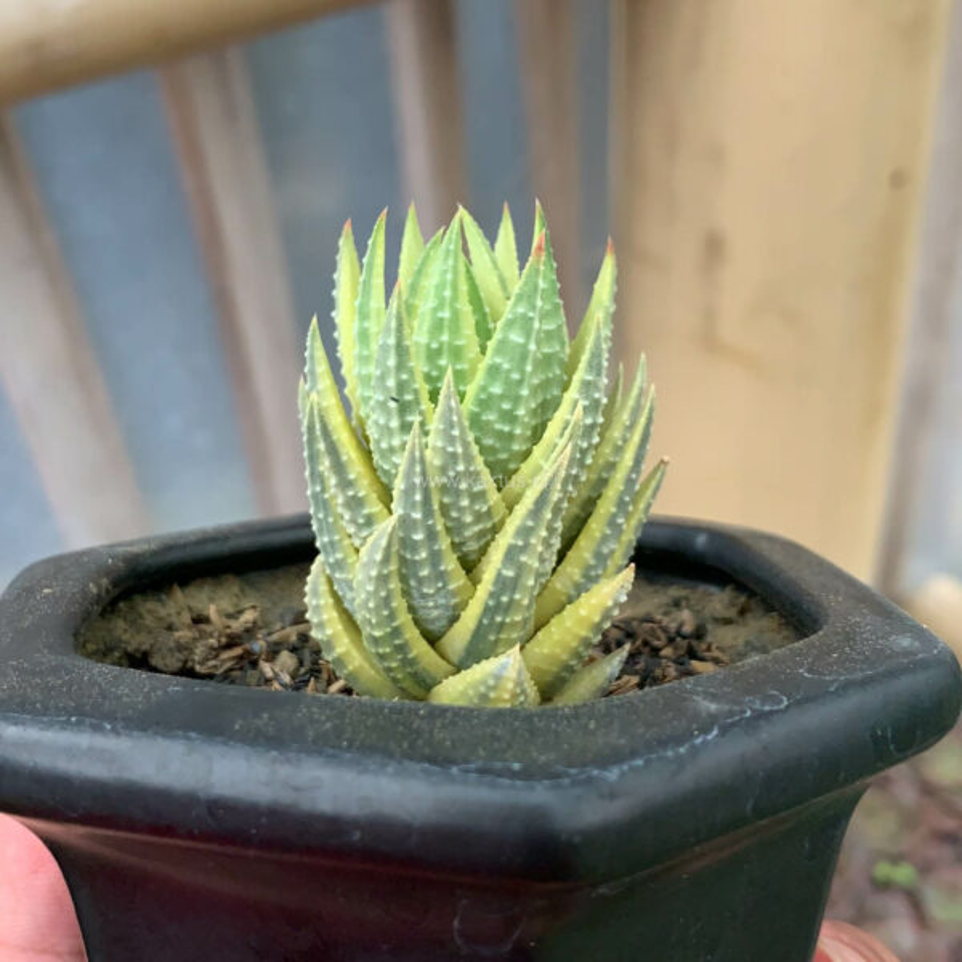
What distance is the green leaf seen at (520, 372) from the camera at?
16.0cm
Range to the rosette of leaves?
15.6cm
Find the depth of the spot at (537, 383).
16.2cm
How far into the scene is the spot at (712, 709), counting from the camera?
14.2cm
